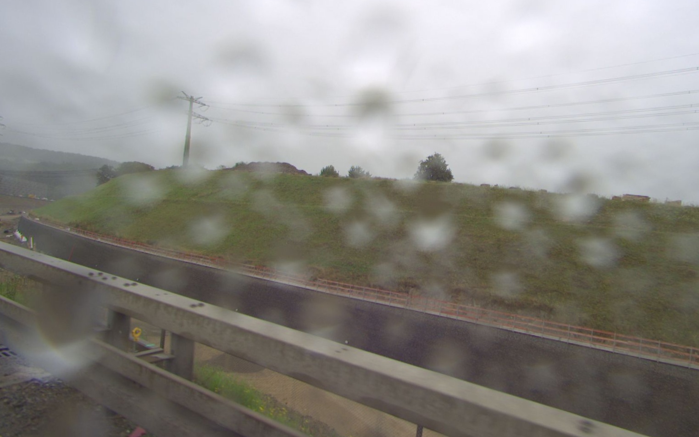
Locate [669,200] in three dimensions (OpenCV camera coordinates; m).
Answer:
(39.02, -2.15, 52.50)

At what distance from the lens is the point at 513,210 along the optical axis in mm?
60139

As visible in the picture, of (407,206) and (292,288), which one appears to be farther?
(407,206)

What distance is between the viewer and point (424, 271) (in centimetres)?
5089

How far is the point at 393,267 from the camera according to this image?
2111 inches

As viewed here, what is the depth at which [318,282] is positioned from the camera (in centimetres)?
5259

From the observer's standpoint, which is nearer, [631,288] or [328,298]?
[631,288]

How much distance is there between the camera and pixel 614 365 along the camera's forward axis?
3276 cm

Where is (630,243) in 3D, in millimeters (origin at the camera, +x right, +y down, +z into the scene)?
(29031, 2443, 44716)

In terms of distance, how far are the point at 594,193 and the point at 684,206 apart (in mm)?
10290

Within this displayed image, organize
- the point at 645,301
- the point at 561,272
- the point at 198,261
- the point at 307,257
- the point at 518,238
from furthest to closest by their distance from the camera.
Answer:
the point at 198,261, the point at 307,257, the point at 518,238, the point at 561,272, the point at 645,301

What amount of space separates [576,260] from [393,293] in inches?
765

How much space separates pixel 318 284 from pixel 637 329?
35021mm

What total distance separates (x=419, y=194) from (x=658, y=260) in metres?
37.2

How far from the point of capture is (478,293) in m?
44.8

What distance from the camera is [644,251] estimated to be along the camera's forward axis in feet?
141

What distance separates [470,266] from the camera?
49.2 m

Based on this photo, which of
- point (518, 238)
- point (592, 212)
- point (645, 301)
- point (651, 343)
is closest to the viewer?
point (651, 343)

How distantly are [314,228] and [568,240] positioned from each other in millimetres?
36971

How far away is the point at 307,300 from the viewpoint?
53406mm

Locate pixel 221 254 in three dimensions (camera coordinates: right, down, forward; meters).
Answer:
(-19.95, 5.51, 72.40)

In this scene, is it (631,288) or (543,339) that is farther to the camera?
(631,288)

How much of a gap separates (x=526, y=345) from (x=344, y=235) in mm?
33191
